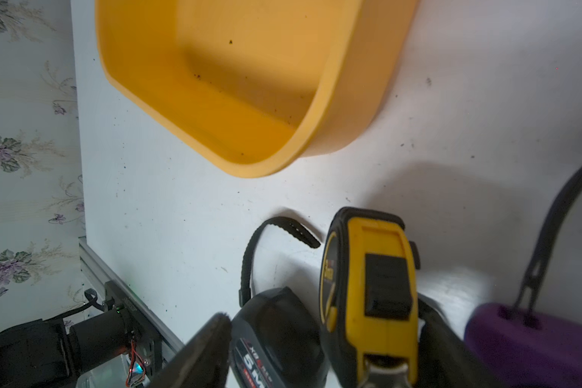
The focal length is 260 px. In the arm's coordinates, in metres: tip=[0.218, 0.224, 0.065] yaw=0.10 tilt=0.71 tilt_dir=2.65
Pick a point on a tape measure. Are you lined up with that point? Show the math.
Tape measure: at (369, 306)
Going straight down, the gripper lands at: (383, 271)
Error right in the image ≈ 0.021 m, after correcting for the viewing angle (in raw pixels, the point is left of the landing spot)
Error up in the image ≈ 0.016 m, after correcting for the viewing angle (in raw pixels, the point is below the landing spot)
Image right, in the arm's axes = (cos(yaw), sin(yaw)) = (cos(0.10), sin(0.10)) = (0.995, 0.100)
Image up, in the arm's axes = (-sin(yaw), cos(yaw)) = (-0.100, 0.995)
Move = error right × image right + error up × image up = 0.021 × (0.995, 0.100) + 0.016 × (-0.100, 0.995) = (0.019, 0.018) m
Goal = tip + move = (0.218, 0.224) + (0.019, 0.018) = (0.237, 0.242) m
Distance to move = √(0.019² + 0.018²) = 0.026 m
Lined up (within 0.02 m)? 0.026 ≥ 0.02, so no
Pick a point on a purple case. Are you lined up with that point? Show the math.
Purple case: at (561, 358)
Going straight down, the gripper lands at: (383, 271)
Error right in the image ≈ 0.070 m
Error up in the image ≈ 0.001 m
Image right, in the arm's axes = (cos(yaw), sin(yaw)) = (cos(0.10), sin(0.10)) = (0.995, 0.100)
Image up, in the arm's axes = (-sin(yaw), cos(yaw)) = (-0.100, 0.995)
Move = error right × image right + error up × image up = 0.070 × (0.995, 0.100) + 0.001 × (-0.100, 0.995) = (0.070, 0.008) m
Goal = tip + move = (0.218, 0.224) + (0.070, 0.008) = (0.288, 0.232) m
Distance to move = √(0.070² + 0.008²) = 0.070 m
Lined up (within 0.02 m)? 0.070 ≥ 0.02, so no
